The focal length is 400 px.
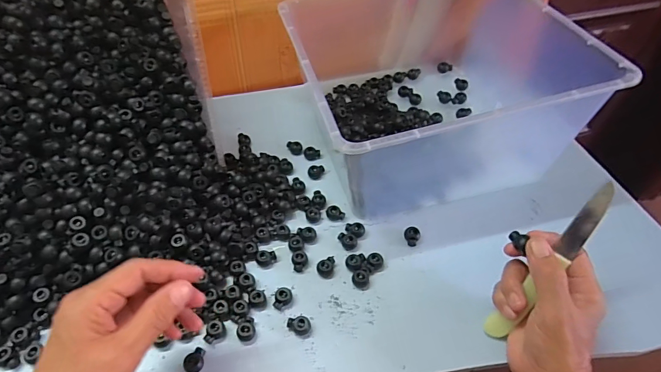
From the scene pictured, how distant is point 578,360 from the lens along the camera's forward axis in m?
0.317

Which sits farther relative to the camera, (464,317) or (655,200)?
(655,200)

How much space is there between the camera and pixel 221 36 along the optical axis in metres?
0.579

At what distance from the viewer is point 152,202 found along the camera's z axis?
395 mm

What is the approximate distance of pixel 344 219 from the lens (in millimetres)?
473

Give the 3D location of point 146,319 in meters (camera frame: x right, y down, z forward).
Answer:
(-0.122, 0.089, 0.252)

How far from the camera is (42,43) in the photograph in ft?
1.301

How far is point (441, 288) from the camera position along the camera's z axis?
41.6 cm

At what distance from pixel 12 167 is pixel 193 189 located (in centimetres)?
17.7

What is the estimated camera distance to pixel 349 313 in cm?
39.4

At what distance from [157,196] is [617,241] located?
0.549 metres

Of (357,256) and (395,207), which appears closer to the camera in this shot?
(357,256)

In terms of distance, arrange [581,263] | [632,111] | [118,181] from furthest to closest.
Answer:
[632,111] → [118,181] → [581,263]

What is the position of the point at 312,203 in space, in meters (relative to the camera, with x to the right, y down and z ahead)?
(-0.023, 0.022, 0.477)

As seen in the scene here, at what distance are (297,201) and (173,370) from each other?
222 millimetres

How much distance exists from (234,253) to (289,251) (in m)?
0.061

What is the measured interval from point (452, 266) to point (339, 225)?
132 mm

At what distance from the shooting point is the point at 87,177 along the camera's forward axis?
389mm

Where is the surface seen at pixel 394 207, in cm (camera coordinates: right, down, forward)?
(7.6, 2.6, 47.9)

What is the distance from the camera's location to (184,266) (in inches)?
11.19

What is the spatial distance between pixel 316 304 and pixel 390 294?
3.04 inches

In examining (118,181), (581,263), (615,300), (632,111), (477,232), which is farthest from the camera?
(632,111)
